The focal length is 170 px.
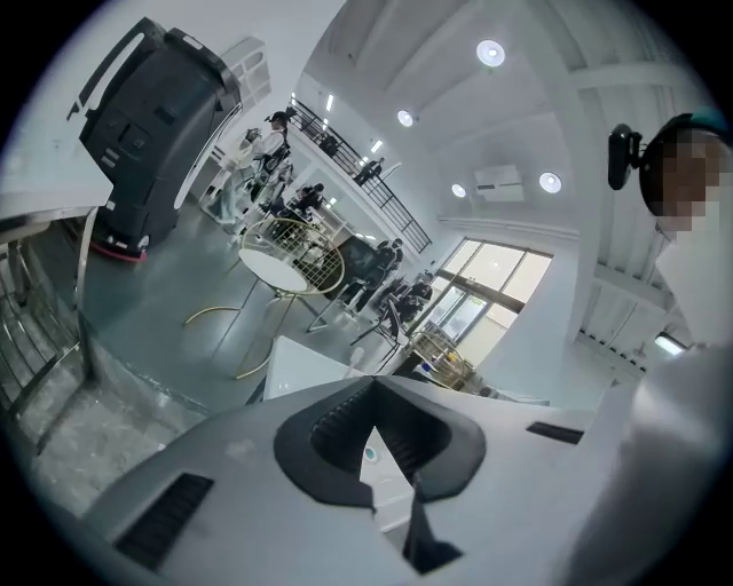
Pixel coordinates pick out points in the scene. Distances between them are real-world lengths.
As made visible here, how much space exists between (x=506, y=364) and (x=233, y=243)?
16.285ft

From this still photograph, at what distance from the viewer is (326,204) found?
577.0 cm

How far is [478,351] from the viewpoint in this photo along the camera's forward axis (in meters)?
3.644

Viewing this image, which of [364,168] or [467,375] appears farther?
[364,168]

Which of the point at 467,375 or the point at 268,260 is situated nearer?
the point at 268,260

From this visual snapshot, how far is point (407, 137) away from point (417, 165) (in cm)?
111.8

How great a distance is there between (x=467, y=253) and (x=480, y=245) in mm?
542

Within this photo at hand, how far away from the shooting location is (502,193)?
3925 mm

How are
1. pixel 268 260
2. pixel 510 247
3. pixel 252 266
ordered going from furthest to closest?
pixel 510 247 → pixel 268 260 → pixel 252 266

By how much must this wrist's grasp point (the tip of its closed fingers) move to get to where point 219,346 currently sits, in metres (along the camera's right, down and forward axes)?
(-0.737, 0.211, 0.560)

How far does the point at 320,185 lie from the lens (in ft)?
11.818

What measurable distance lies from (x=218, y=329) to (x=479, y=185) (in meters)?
6.316

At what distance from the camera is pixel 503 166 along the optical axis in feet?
10.605

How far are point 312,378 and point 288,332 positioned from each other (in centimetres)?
103.5

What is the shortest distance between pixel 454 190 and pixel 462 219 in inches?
50.14

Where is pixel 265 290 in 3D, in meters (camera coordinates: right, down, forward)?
(-0.967, -0.020, 1.477)

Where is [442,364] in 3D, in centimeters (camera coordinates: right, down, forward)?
(153.6, 150.8, 328.9)

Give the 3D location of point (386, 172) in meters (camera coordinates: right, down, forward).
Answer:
(0.685, -4.646, 5.883)

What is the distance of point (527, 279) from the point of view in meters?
3.563

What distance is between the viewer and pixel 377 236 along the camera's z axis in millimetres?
6492

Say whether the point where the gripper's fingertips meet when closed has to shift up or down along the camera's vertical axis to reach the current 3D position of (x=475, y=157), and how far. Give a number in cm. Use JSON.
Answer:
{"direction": "up", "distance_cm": 415.9}

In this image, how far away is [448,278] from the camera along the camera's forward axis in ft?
19.074

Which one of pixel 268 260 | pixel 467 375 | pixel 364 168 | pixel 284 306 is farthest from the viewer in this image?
pixel 364 168

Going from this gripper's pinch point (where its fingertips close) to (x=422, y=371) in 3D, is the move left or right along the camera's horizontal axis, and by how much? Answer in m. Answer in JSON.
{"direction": "right", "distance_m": 0.165}

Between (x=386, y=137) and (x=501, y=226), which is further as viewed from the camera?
(x=386, y=137)

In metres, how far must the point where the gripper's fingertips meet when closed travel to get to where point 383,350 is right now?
2.476

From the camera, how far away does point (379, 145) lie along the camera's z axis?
5.840 m
